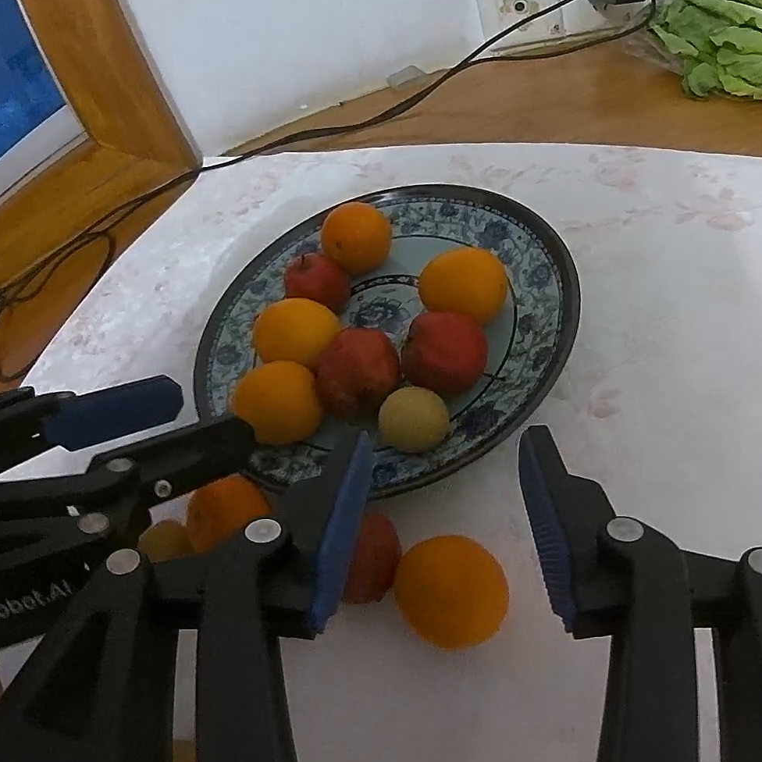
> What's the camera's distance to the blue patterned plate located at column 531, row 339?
7.3 inches
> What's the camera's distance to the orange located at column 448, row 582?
4.5 inches
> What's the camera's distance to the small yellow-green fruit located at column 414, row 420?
6.1 inches
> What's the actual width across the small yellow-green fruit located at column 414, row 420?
0.9 inches
